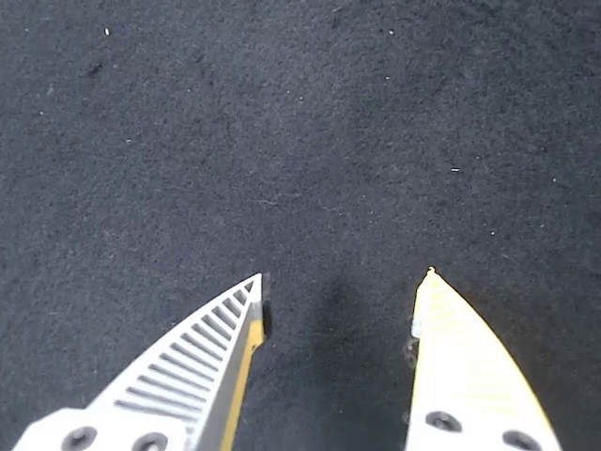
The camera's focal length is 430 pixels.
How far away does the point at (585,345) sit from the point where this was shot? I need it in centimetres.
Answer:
Looks like 13.2 centimetres.
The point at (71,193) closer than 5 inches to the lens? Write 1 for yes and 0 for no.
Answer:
0
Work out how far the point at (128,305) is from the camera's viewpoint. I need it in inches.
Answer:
Roughly 5.8 inches.
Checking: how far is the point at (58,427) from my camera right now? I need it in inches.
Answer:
The camera is 2.8 inches from the point at (58,427).
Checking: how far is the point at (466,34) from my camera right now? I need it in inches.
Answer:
6.1 inches, roughly.
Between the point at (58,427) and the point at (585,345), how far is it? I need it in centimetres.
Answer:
Roughly 14.3 centimetres.
